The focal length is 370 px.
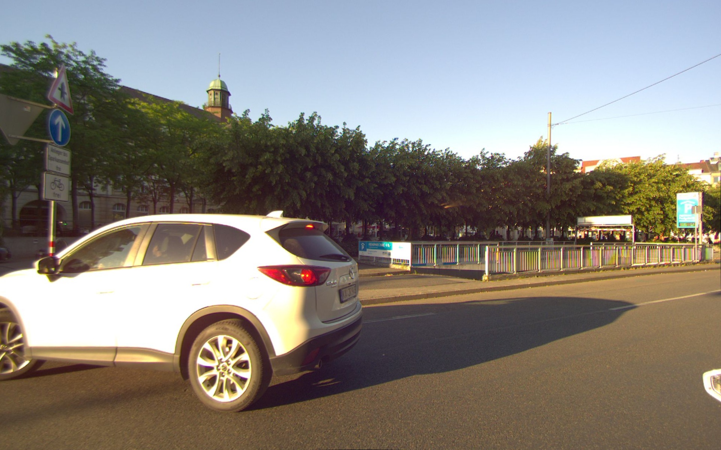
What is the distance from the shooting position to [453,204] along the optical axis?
25816 mm

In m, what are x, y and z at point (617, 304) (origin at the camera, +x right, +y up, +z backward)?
(5.50, -1.60, -8.01)

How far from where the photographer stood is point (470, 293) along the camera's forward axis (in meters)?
9.70

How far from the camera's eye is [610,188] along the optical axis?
30527 millimetres

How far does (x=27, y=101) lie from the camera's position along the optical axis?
604cm

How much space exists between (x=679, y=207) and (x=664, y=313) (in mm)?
20397

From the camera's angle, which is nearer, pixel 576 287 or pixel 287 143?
pixel 576 287

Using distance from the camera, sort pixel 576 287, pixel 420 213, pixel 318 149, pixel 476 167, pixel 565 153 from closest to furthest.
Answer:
pixel 576 287 → pixel 318 149 → pixel 420 213 → pixel 476 167 → pixel 565 153

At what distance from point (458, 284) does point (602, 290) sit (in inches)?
153

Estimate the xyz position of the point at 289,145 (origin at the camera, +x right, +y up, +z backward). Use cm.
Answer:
(-365, 392, -1835)

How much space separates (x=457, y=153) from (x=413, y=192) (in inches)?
199

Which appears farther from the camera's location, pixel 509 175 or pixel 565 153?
pixel 565 153

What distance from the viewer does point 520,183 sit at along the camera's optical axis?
2903cm

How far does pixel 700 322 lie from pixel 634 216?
30.7 m

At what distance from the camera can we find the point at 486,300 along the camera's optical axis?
870 centimetres

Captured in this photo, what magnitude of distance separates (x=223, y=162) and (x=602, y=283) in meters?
14.9

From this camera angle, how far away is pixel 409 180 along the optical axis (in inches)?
957

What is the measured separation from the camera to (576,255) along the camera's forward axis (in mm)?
14864

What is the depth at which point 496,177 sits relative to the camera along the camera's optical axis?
27913mm

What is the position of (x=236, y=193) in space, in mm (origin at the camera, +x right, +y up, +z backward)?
(-6693, 1718, -19449)

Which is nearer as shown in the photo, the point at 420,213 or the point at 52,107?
the point at 52,107

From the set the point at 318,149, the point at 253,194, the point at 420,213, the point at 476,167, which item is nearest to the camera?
the point at 253,194

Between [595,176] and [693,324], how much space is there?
2806 centimetres
